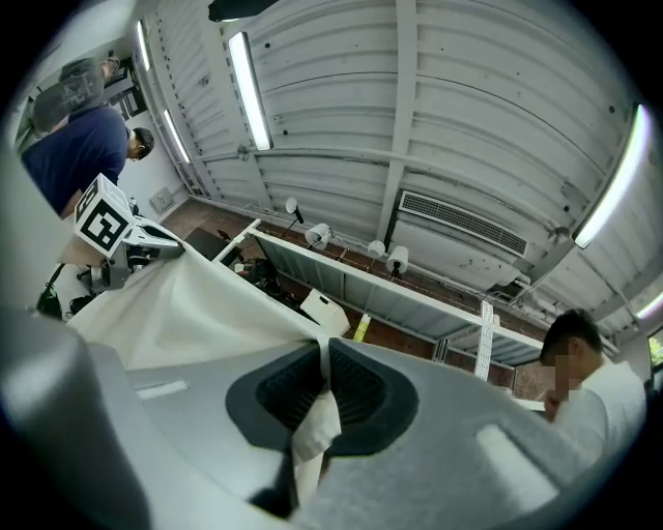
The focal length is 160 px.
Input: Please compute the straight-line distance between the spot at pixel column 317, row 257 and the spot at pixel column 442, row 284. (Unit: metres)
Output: 1.413
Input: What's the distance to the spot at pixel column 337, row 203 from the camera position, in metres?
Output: 1.908
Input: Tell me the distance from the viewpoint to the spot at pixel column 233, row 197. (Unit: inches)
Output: 119.2
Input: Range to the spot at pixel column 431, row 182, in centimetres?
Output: 117.3
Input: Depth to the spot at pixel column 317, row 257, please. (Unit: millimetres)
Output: 1059
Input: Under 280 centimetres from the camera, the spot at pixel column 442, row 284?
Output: Yes.
